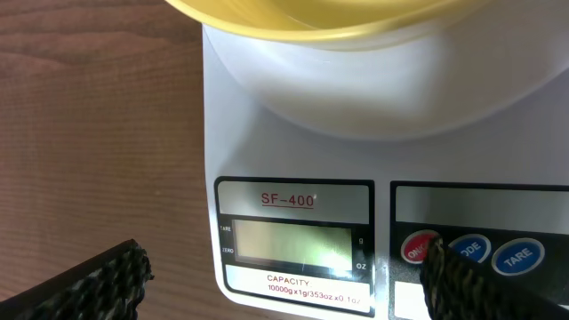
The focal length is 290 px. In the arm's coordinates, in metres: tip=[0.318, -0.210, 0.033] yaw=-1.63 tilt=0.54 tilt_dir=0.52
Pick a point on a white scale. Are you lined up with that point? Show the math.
White scale: at (315, 192)
Where the gripper would land: (302, 242)
Offset right in the image ~ 0.006 m
Offset up in the image ~ 0.021 m
Image right, in the arm's axes = (cos(yaw), sin(yaw)) = (cos(-1.63), sin(-1.63)) = (-0.059, -0.998)
Image up, in the arm's axes = (-sin(yaw), cos(yaw)) = (0.998, -0.059)
Move = offset right * image right + offset up * image up = 0.006 * (-0.059, -0.998) + 0.021 * (0.998, -0.059) = (0.021, -0.007) m
New position = tip + move = (0.318, -0.210) + (0.021, -0.007) = (0.339, -0.217) m
Distance to move = sqrt(0.021**2 + (-0.007)**2) = 0.022 m
Lined up (within 0.02 m)? 0.022 >= 0.02, so no
